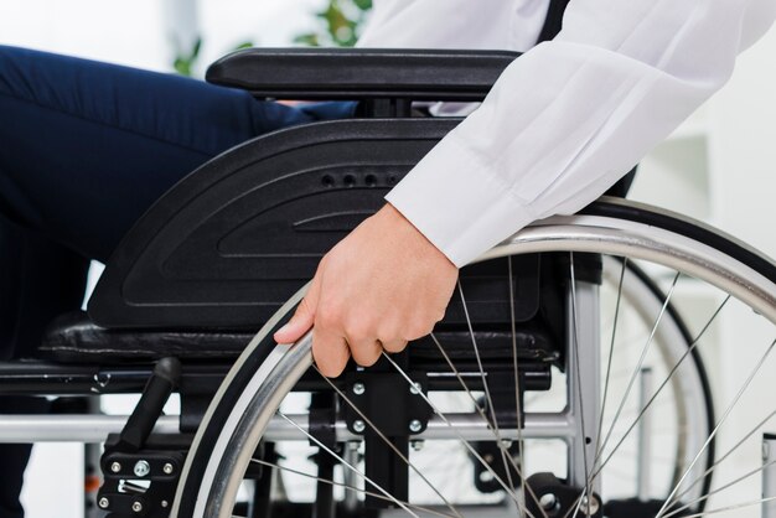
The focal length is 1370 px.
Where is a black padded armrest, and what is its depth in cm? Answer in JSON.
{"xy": [361, 73], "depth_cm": 103.8}
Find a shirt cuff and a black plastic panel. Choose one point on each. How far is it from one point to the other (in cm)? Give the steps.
Shirt cuff: at (459, 202), depth ≈ 97.9 cm
Black plastic panel: at (275, 231), depth ≈ 107.4 cm
Difference across the image ≈ 14.0 cm
Depth difference = 107.4 - 97.9 = 9.5 cm
Straight-line distance = √(difference across the image² + depth difference²) = √(14.0² + 9.5²) = 16.9 cm
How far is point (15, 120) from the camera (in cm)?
112.7
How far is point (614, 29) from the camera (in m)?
0.972
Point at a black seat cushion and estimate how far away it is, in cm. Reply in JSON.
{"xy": [228, 345], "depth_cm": 110.3}
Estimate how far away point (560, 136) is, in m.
0.973
